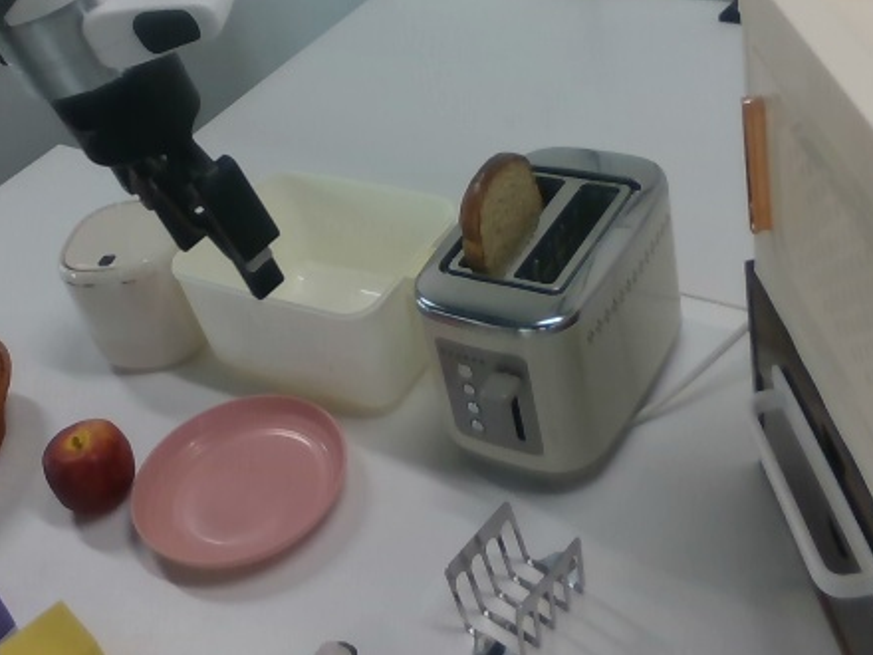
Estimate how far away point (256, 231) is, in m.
0.682
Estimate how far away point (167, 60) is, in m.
0.657
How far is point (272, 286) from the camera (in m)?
0.716
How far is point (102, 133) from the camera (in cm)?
65.3
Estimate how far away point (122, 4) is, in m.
0.605
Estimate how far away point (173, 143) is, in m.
0.666
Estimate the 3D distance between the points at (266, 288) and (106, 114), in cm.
14.4
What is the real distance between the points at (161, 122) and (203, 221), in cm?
6.7
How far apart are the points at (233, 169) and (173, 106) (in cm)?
4.8
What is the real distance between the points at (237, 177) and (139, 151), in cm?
5.5
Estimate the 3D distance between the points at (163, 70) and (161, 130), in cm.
3.3
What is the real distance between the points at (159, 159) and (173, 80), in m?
0.047
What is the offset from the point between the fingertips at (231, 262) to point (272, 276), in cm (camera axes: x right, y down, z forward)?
3.0, 0.6, -4.7
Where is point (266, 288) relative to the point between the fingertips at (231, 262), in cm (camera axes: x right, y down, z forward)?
2.6, 1.3, -4.9
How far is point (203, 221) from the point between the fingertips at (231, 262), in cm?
7.7
